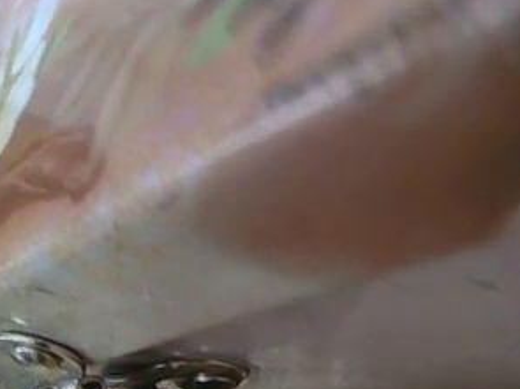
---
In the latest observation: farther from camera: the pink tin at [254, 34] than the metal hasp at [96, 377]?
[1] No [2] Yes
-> [1]
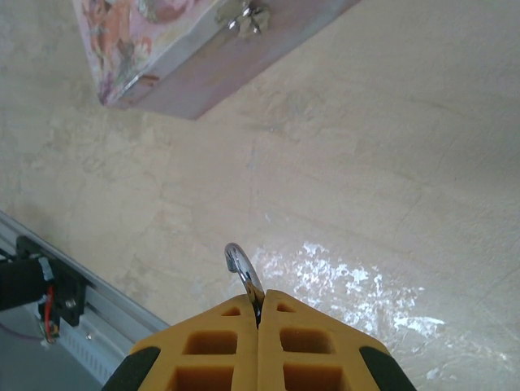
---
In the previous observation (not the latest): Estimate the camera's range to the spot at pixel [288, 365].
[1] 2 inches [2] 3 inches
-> [2]
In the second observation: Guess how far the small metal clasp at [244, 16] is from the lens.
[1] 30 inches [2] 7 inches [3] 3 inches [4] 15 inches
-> [2]
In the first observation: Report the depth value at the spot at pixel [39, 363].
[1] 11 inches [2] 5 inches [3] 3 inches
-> [3]
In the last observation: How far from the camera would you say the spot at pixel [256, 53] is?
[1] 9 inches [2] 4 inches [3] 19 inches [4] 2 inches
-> [1]
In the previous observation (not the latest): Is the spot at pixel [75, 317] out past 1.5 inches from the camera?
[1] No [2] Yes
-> [2]
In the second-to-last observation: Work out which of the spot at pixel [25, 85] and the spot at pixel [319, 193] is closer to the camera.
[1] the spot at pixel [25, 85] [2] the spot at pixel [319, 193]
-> [2]
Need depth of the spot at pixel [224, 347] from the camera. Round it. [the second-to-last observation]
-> 3 inches
